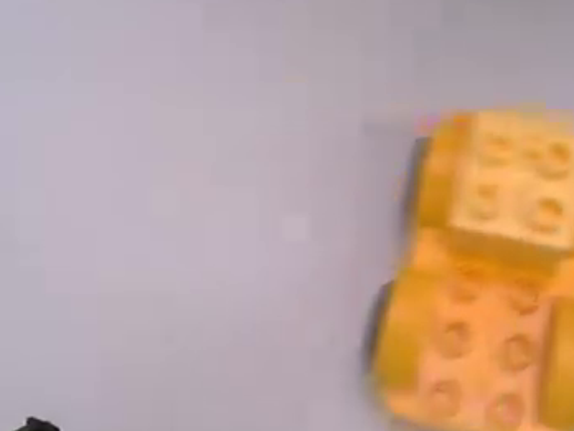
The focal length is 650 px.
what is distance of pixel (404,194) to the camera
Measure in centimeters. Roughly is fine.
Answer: approximately 20 centimeters
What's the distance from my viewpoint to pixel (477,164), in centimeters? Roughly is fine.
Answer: approximately 16 centimeters
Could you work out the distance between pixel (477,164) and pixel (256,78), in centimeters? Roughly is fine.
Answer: approximately 10 centimeters
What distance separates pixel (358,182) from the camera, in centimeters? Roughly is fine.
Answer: approximately 21 centimeters
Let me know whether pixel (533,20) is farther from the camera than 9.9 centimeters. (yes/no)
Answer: yes
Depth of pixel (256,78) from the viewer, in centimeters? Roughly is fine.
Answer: approximately 23 centimeters
